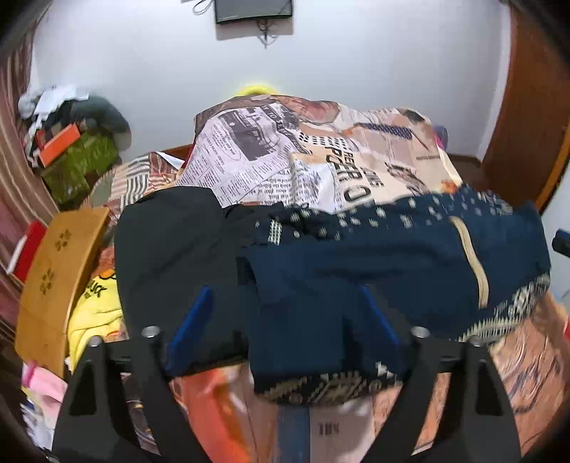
1. From where this photo was taken, how far away is the spot at pixel column 369, row 406? Measure in mm. Tell me briefly.
Looks like 145 millimetres.
2. Which one's further back, the spot at pixel column 179, row 161 or the spot at pixel column 190, row 86? Tell me briefly.
The spot at pixel column 190, row 86, it's more distant.
3. Looking at this photo, what's the depth of the spot at pixel column 240, row 335? Measure in mm. Tell me briefly.
It's 183 millimetres away.
4. How far does the spot at pixel column 229, row 59 sit from the spot at pixel column 369, row 406? Measure in mm. Tell me briefly.
Looks like 1393 millimetres.
5. The spot at pixel column 437, row 256 is it farther from camera than the spot at pixel column 163, row 87?
No.
6. How far away from the viewer does the spot at pixel column 229, row 59 sit? Measure in mm. Tell me briefly.
Roughly 905 millimetres.
